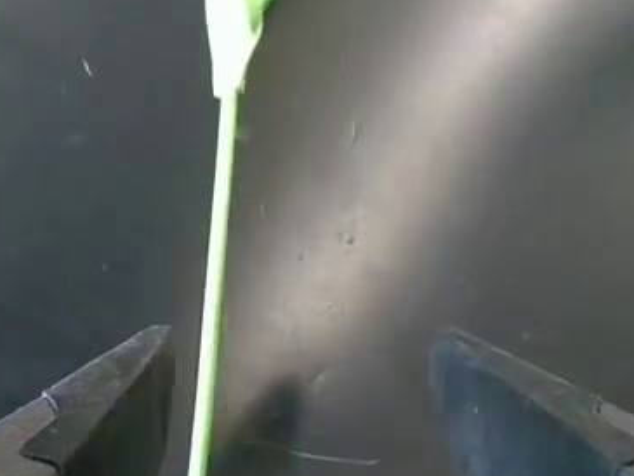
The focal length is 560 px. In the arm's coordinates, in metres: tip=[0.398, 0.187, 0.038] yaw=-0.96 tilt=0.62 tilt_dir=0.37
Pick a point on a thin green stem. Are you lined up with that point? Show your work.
Thin green stem: pixel (209, 341)
Going straight down, the gripper lands at: (272, 369)
Error right in the picture ≈ -0.017 m
Error up in the picture ≈ 0.007 m
Picture right, in the arm's axes = (cos(yaw), sin(yaw)) = (cos(-0.96), sin(-0.96)) = (0.574, -0.819)
Picture up, in the arm's axes = (-sin(yaw), cos(yaw)) = (0.819, 0.574)
Move = error right × picture right + error up × picture up = -0.017 × (0.574, -0.819) + 0.007 × (0.819, 0.574) = (-0.004, 0.018) m
Target = tip + move = (0.398, 0.187) + (-0.004, 0.018) = (0.394, 0.205) m
Length of the move = √((-0.004)² + 0.018²) = 0.018 m
Lined up (within 0.02 m)? 0.018 < 0.02, so yes
